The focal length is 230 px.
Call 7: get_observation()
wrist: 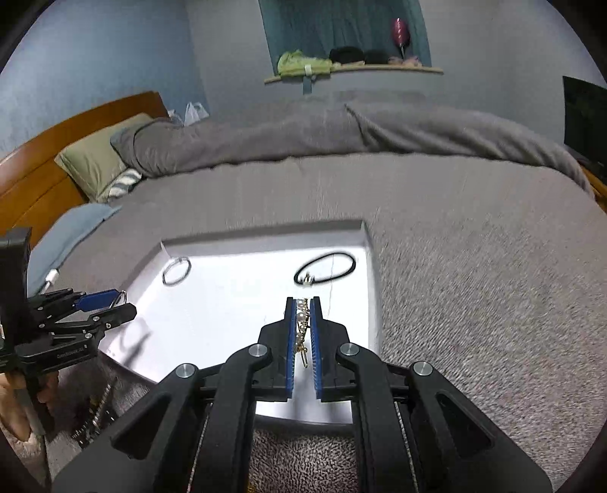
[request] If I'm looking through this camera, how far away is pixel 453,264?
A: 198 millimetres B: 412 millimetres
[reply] A
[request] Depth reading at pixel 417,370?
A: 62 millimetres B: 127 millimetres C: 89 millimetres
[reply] A
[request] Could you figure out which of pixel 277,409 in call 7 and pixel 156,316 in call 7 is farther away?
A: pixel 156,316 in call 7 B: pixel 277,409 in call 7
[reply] A
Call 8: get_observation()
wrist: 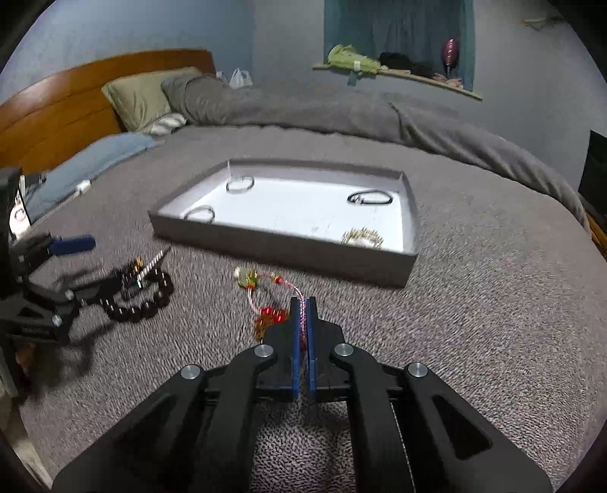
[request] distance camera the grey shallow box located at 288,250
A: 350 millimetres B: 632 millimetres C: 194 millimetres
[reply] C
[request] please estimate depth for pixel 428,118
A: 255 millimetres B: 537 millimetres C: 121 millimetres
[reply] B
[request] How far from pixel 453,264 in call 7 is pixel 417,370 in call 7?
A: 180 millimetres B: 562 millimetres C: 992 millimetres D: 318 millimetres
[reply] A
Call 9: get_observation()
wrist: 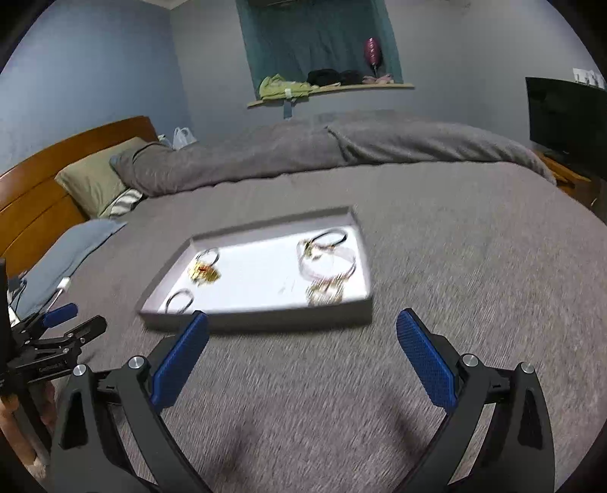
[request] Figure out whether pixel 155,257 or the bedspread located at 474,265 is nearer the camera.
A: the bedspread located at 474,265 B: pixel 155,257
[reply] A
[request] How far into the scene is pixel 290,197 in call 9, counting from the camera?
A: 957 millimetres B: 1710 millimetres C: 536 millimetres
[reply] C
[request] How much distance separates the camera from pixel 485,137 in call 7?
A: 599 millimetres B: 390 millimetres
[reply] B
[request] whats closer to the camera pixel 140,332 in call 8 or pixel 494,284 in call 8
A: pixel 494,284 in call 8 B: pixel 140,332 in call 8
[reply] B
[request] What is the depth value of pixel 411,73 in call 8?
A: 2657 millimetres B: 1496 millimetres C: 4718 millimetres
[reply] B
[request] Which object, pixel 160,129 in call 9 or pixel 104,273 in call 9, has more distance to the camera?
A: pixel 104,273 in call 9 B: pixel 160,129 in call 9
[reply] B
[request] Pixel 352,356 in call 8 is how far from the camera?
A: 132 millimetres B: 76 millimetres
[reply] B
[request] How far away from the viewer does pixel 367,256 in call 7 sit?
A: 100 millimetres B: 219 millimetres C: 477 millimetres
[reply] B
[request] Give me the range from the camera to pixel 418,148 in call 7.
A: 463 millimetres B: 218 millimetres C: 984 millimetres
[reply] A
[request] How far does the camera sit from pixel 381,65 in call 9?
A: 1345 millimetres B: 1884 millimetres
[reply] B
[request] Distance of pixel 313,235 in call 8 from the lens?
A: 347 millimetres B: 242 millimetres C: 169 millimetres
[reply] B
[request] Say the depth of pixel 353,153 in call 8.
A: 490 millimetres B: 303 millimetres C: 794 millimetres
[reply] A
